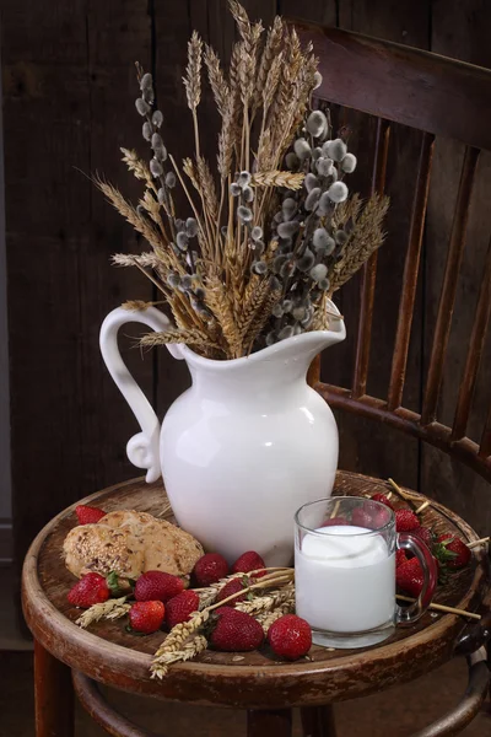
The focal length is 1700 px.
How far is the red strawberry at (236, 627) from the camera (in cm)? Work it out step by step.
Edges: (209, 634), (264, 634)
Actual size: about 3.9 cm
Apparent size = 264 - 209 = 55 px
Depth = focal length * actual size / apparent size = 1700 * 3.9 / 55 = 120.5 cm
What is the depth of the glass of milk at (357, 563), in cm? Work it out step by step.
Edges: (360, 496), (360, 648)
Actual size: about 10.9 cm
Apparent size = 648 - 496 = 152 px
Depth = focal length * actual size / apparent size = 1700 * 10.9 / 152 = 121.9 cm
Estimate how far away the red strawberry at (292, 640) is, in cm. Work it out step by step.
Edges: (288, 614), (288, 660)
Actual size: about 3.3 cm
Apparent size = 660 - 614 = 46 px
Depth = focal length * actual size / apparent size = 1700 * 3.3 / 46 = 122.0 cm
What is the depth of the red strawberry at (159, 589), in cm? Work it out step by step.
Edges: (135, 585), (184, 587)
Actual size: about 3.7 cm
Apparent size = sqrt((184 - 135)^2 + (587 - 585)^2) = 49 px
Depth = focal length * actual size / apparent size = 1700 * 3.7 / 49 = 128.4 cm
